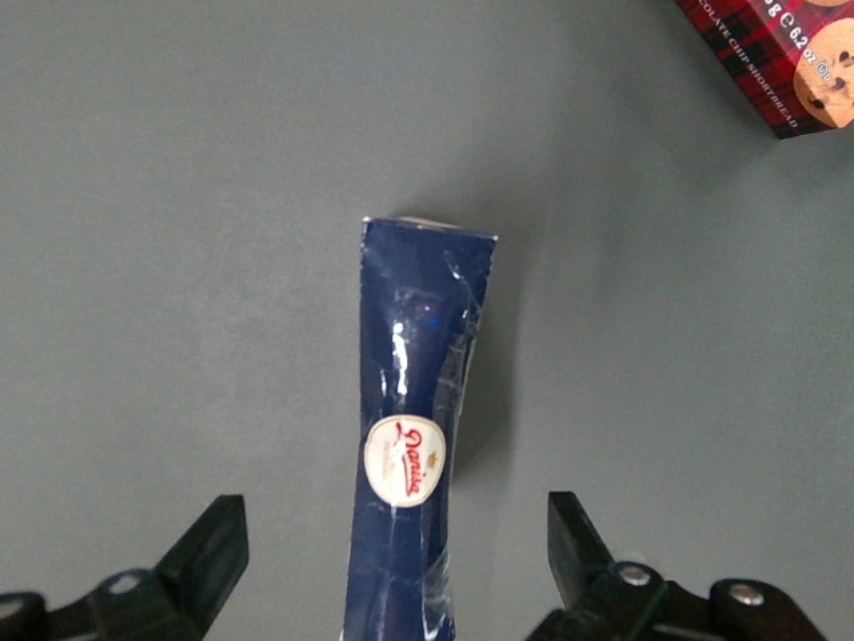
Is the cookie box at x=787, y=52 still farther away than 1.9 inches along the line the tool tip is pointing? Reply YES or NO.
YES.
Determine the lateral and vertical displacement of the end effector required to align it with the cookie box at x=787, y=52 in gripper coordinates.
Right 17.1 centimetres and up 16.1 centimetres.
